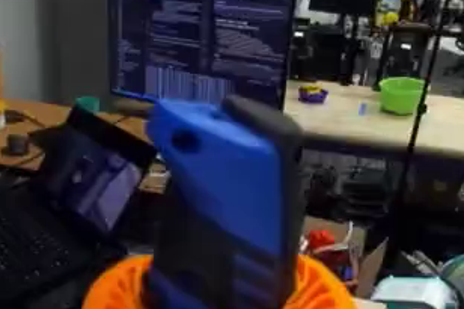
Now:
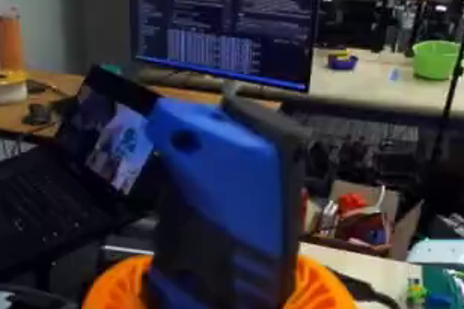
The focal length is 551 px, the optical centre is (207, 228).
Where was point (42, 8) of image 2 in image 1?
[20, 35]
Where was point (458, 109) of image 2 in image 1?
[422, 144]
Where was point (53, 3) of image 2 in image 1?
[30, 31]
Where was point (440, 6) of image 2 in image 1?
[405, 44]
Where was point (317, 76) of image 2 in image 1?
[289, 108]
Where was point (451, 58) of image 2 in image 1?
[415, 94]
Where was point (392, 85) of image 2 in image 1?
[360, 119]
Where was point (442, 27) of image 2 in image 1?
[407, 65]
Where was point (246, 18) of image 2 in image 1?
[222, 59]
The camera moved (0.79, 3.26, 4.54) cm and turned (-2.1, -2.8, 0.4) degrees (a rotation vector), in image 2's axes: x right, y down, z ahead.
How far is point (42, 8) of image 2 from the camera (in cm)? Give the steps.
Same point in image 1: (20, 35)
Lens distortion: small
Without the rotation = (20, 35) rotated by (2.1, 2.8, -0.4) degrees = (46, 16)
Shift in y = 16 - 8 = 8 px, too small to triangulate
Depth by eye ≈ 334.8 cm
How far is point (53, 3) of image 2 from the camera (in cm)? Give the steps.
Same point in image 1: (30, 31)
Lens distortion: small
Without the rotation = (30, 31) rotated by (2.1, 2.8, -0.4) degrees = (56, 12)
Shift in y = 12 - 3 = 9 px, too small to triangulate
Depth by eye ≈ 344.2 cm
